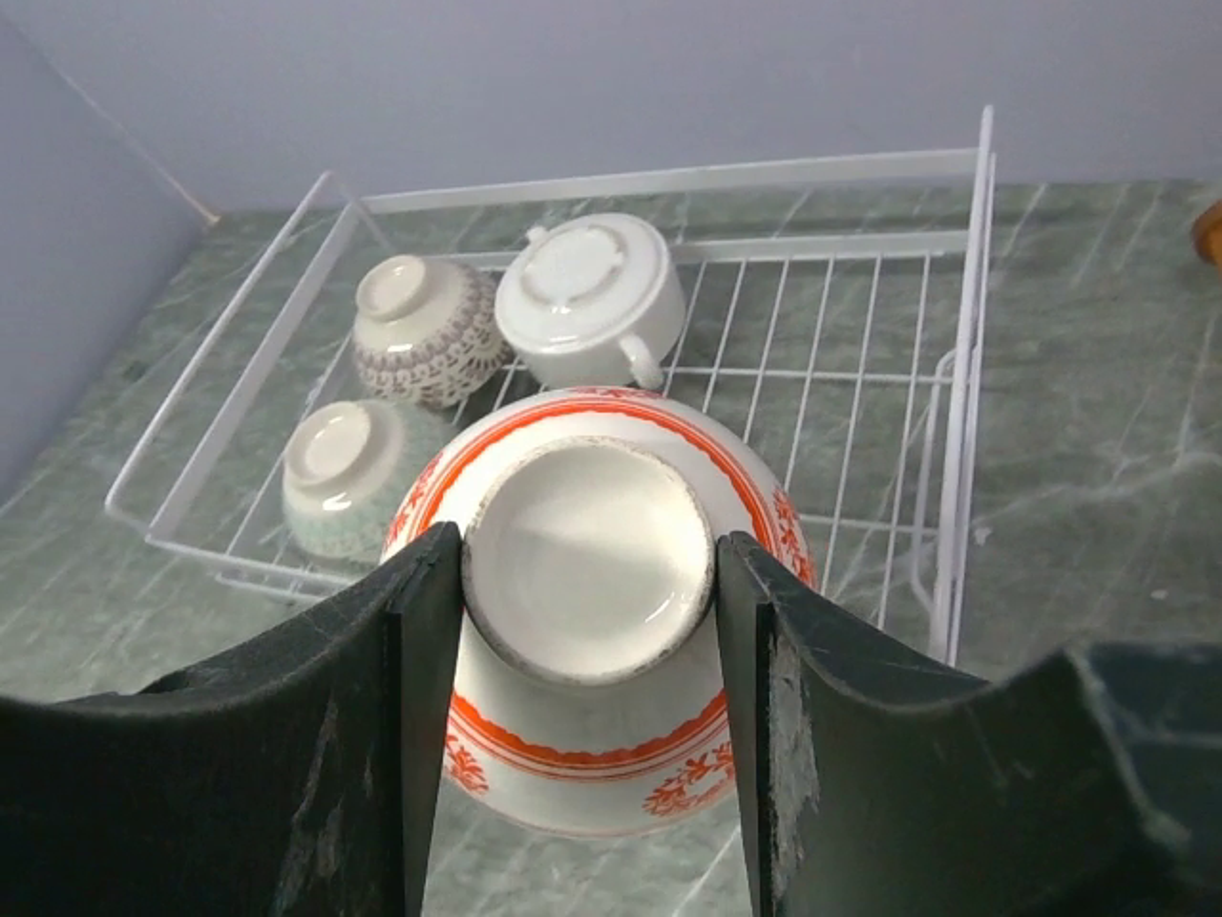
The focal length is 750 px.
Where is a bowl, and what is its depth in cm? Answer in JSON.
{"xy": [587, 495], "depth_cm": 15.0}
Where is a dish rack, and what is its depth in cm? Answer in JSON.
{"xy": [825, 277], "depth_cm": 49.3}
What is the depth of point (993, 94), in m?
0.444
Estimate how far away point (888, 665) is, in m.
0.080
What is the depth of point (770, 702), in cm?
10.3
